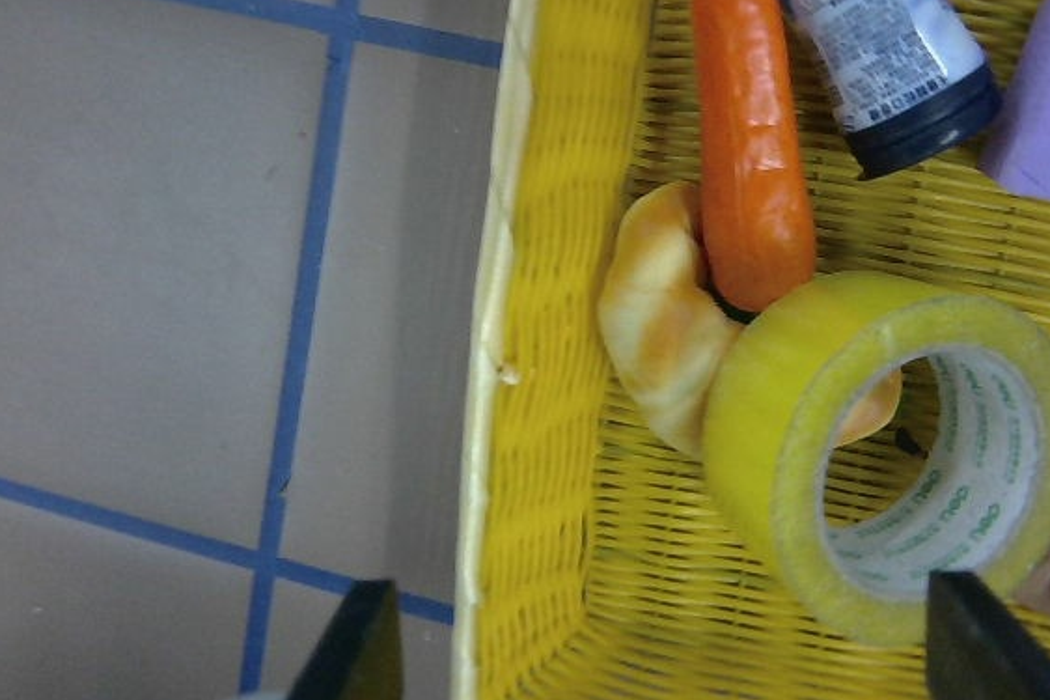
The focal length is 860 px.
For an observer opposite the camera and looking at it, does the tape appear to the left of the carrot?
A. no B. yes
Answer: B
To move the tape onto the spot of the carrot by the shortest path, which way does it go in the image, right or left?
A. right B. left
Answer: B
